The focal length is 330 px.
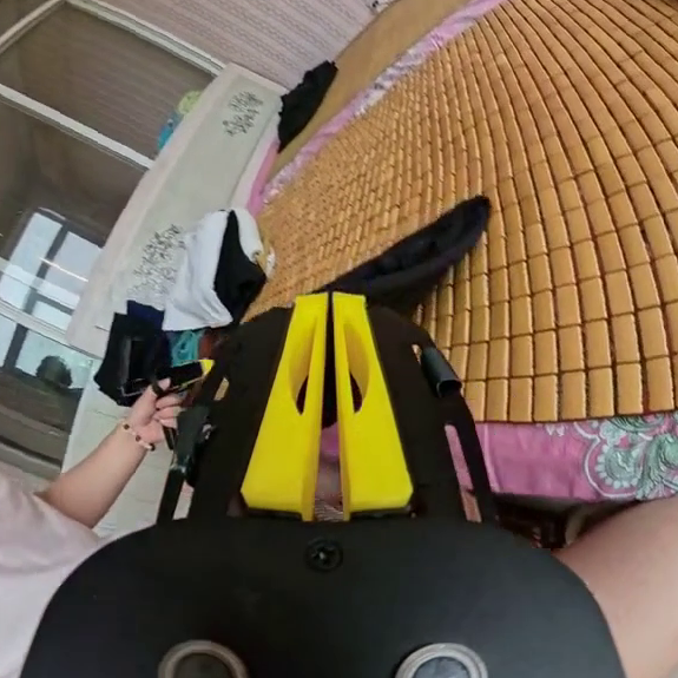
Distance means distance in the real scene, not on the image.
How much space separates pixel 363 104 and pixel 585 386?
1.15 meters

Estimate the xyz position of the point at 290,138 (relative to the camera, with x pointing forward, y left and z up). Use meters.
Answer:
(1.617, 0.270, 1.121)

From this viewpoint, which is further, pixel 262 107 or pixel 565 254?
pixel 262 107

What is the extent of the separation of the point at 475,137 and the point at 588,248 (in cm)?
32.8

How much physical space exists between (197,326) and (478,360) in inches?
37.48

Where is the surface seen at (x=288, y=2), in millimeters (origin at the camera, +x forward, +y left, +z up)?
(1374, 308, 2117)

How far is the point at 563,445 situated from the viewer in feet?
0.88

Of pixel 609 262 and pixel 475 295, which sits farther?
pixel 475 295

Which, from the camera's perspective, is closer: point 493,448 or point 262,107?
point 493,448

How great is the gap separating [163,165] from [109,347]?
1.08 meters

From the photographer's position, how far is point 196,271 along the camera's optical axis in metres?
1.03

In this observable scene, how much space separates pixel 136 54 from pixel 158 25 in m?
0.27

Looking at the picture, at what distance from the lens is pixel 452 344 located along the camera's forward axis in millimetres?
407

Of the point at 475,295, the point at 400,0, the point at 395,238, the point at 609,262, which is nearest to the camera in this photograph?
the point at 609,262

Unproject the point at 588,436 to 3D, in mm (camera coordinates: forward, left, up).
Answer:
(249, -229, -97)

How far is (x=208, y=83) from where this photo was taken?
5.990 ft

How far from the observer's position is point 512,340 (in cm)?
33.9

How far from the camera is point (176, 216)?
1.53 m

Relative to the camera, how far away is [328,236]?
0.81 m

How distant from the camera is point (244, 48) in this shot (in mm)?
1686

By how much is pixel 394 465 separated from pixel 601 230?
0.37 m

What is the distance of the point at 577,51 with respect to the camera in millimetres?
321

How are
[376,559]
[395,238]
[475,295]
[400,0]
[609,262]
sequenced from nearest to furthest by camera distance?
[376,559] → [609,262] → [475,295] → [395,238] → [400,0]
